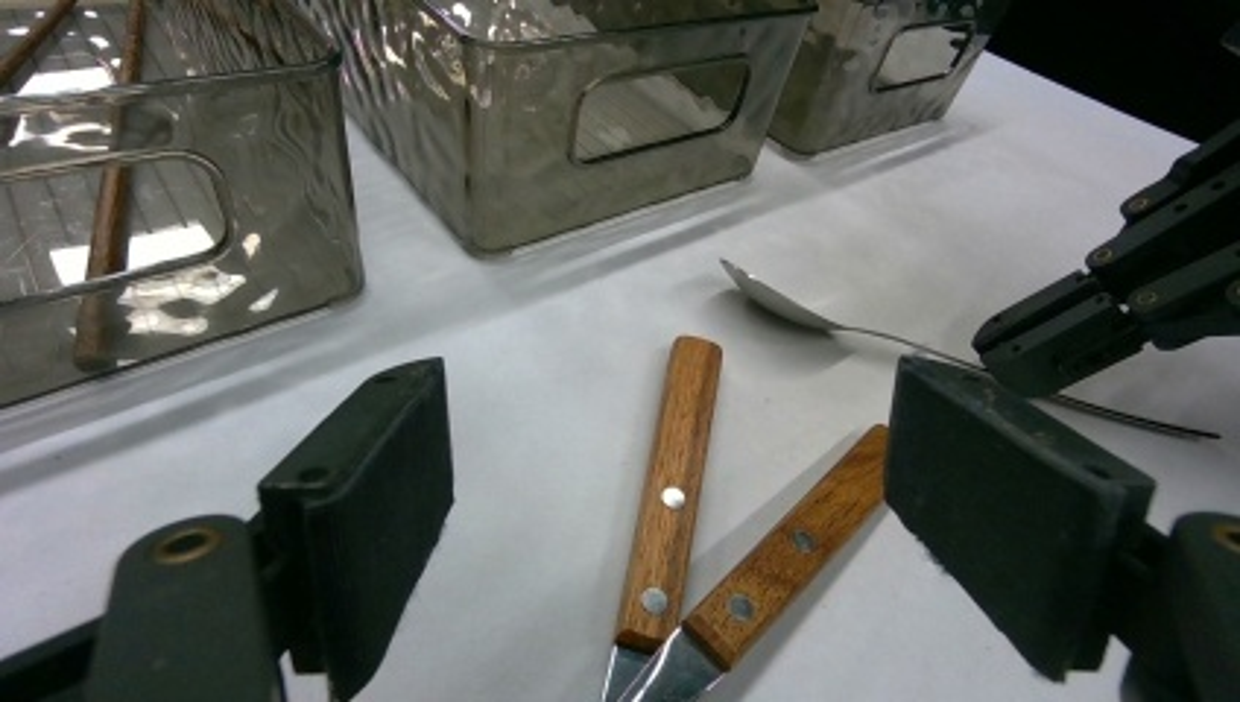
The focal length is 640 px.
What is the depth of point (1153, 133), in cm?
43.9
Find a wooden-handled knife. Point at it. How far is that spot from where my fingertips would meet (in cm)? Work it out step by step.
Where the fingertips would meet: pixel (673, 393), depth ≈ 11.4 cm
Wooden-handled knife: pixel (647, 621), depth ≈ 14.0 cm
Forward = object depth - fingertip depth = 14.0 - 11.4 = 2.6 cm
Right of the fingertips ≈ -0.3 cm
Down from the fingertips ≈ 5.2 cm
Distance = √(forward² + right² + down²) = √(2.6² + (-0.3)² + 5.2²) = 5.8 cm
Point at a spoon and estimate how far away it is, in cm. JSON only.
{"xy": [767, 299], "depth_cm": 22.7}
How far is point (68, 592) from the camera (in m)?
0.133
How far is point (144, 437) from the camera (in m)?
0.159
